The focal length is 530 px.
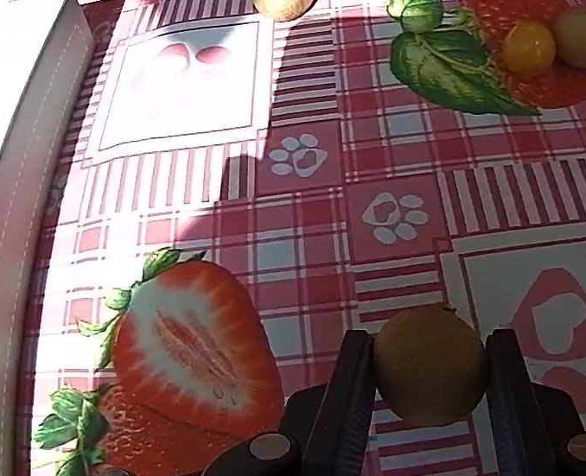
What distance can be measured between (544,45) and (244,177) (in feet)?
0.380

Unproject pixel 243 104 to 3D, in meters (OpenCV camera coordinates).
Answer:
(-0.020, -0.049, 0.195)

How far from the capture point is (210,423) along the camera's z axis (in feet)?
0.462

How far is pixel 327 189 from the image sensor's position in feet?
0.556

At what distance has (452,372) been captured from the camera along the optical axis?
0.345 ft

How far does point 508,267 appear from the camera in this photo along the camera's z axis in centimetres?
14.5

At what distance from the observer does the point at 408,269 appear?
0.151 meters

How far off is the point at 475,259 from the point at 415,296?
0.021 meters

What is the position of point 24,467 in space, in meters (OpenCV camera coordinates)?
(-0.089, 0.071, 0.143)

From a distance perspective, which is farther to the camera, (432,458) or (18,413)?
(18,413)

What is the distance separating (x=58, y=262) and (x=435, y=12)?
0.578ft

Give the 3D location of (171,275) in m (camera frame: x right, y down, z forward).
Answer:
(-0.039, 0.012, 0.165)

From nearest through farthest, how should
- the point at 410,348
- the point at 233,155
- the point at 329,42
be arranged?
1. the point at 410,348
2. the point at 233,155
3. the point at 329,42

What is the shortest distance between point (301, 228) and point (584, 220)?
0.088 meters

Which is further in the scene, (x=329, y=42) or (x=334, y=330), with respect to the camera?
(x=329, y=42)

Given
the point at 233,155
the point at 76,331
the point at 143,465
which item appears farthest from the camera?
the point at 233,155

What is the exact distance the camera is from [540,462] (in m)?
0.072

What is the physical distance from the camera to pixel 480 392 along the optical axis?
10.8cm

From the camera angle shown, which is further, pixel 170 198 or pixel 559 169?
pixel 170 198

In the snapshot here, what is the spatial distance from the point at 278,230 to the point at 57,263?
81mm

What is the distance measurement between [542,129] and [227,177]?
4.29 inches

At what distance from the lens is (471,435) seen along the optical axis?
12.5 centimetres

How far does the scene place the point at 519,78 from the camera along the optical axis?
0.178m
